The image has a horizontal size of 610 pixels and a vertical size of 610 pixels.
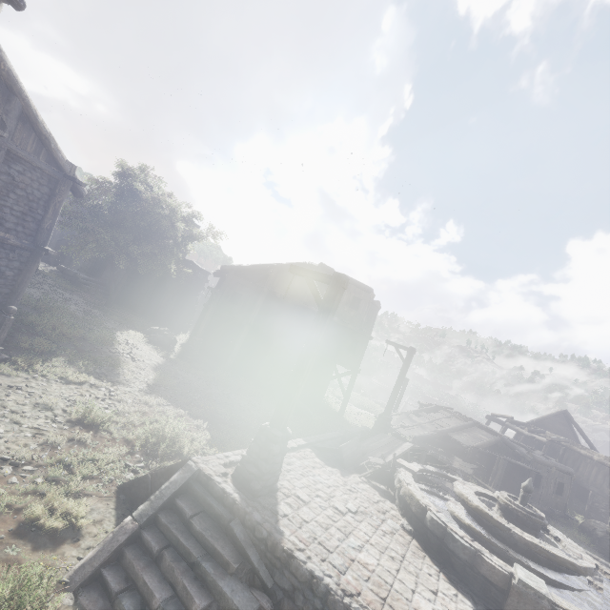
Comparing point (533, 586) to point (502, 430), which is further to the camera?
point (502, 430)

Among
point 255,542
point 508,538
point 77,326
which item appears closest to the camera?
point 255,542

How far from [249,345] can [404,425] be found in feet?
48.6

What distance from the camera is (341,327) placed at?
23.5 metres

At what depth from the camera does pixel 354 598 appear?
14.4 ft

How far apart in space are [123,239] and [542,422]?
150 ft

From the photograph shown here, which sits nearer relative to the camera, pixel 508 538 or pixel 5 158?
pixel 508 538

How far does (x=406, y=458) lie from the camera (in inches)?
444

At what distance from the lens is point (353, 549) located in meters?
5.66

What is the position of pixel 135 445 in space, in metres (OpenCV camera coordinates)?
(-4.81, 4.00, 8.67)

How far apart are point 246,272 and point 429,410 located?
2147cm

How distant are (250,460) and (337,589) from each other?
102 inches

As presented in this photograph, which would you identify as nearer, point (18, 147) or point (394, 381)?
point (18, 147)

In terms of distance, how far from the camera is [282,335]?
851 inches

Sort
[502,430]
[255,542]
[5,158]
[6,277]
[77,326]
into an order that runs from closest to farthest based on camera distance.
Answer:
[255,542]
[5,158]
[6,277]
[77,326]
[502,430]

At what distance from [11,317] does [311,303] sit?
14421 millimetres

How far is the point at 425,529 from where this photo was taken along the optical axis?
276 inches

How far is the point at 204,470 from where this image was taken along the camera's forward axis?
5.91m

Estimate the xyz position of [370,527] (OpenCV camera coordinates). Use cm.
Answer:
(143, 486, 666)

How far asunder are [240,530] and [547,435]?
3808 cm

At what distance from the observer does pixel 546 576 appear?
22.4 feet

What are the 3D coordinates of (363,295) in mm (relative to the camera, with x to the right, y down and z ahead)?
(4162, -643, 21656)

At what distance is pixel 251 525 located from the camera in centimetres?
514
